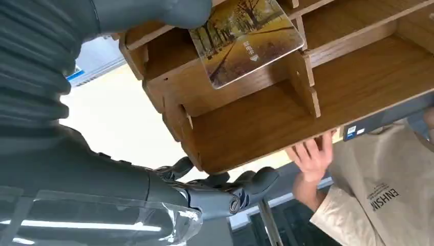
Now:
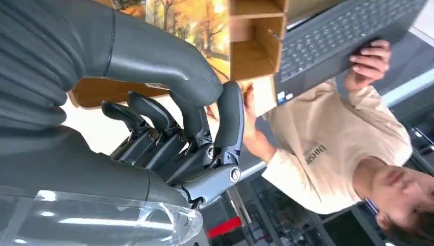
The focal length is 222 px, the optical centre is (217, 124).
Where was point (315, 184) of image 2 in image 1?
[381, 238]
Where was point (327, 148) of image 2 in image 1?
[400, 193]
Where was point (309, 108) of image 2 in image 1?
[375, 142]
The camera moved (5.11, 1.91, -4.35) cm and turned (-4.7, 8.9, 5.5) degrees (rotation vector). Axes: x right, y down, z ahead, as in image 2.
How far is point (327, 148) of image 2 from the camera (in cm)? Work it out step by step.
Same point in image 1: (400, 193)
Lens distortion: small
Without the rotation = (400, 193) rotated by (4.7, -8.9, -5.5) degrees = (350, 153)
Shift in x = 350 - 327 = 23 px
Pixels from centre = 350 - 217 = 133 px
Depth = (focal length × move right - pixels from centre × move ahead) / shift = (222 × 5.11 - 133 × (-4.35)) / 23 = (1134.42 - (-578.55)) / 23 = 1712.97 / 23 = 74.5 cm
